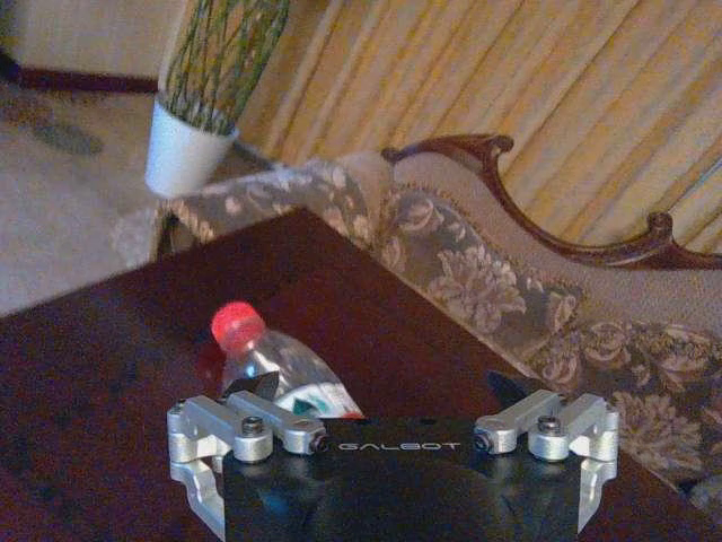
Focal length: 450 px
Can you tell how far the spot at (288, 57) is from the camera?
The camera is 2.20 m from the spot at (288, 57).
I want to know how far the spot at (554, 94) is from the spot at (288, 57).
Looks like 1.27 m.
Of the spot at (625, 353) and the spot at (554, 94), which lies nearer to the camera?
The nearer one is the spot at (625, 353).
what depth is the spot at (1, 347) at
Depth: 0.24 m.
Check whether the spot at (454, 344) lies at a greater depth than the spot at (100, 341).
yes
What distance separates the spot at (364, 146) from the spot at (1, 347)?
Approximately 2.14 m.
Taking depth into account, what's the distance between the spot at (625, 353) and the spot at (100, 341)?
Around 1.39 m.
